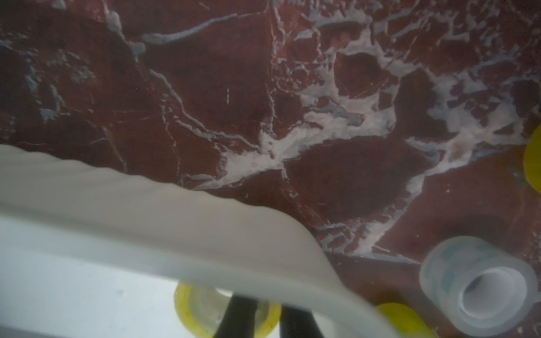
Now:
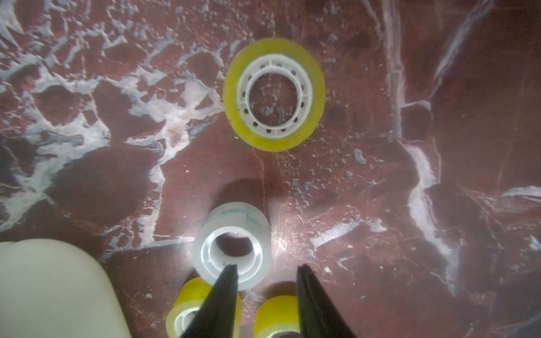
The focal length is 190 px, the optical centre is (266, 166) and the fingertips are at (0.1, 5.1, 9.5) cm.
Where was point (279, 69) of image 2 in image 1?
out of view
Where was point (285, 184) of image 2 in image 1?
[531, 235]
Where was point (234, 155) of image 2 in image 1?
[501, 190]
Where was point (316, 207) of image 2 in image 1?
out of view
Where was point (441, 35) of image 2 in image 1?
out of view
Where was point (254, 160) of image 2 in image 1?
[517, 202]
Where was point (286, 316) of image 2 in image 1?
out of view
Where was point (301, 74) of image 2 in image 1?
out of view
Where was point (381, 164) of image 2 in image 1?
out of view
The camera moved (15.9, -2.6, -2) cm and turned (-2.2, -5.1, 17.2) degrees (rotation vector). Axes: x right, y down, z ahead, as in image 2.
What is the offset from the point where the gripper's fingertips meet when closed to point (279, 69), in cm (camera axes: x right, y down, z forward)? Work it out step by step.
In image 1: out of view, so can't triangulate
Depth by eye: about 9.2 cm
Right of the camera: about 0.7 cm
Down from the camera: about -4.4 cm
Offset = (right, down, depth) - fingertips = (0.7, -4.4, 9.2) - (0.1, 5.1, 9.5) = (0.6, -9.5, -0.3) cm
Between the fingers? no
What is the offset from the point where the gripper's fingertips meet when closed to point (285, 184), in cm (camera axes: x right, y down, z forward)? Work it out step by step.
In image 1: (531, 235)
Lens distortion: small
Without the rotation = (531, 235) rotated by (2.2, 5.1, -17.2) degrees = (596, 141)
Parallax in x = 596 - 285 = 311 px
Pixels from centre = 596 - 266 = 330 px
Depth = (focal length * move right - pixels from centre * move ahead) / parallax = (190 * 15.9 - 330 * (-2)) / 311 = (3021 - (-660)) / 311 = 3681 / 311 = 11.8 cm
Right of the camera = (x - centre x) * depth / focal length = (285 - 266) * 11.8 / 190 = 1.2 cm
Down from the camera = (y - centre y) * depth / focal length = (184 - 166) * 11.8 / 190 = 1.1 cm
Offset = (right, down, depth) - fingertips = (1.2, 1.1, 11.8) - (0.1, 5.1, 9.5) = (1.1, -4.0, 2.3) cm
Between the fingers? no
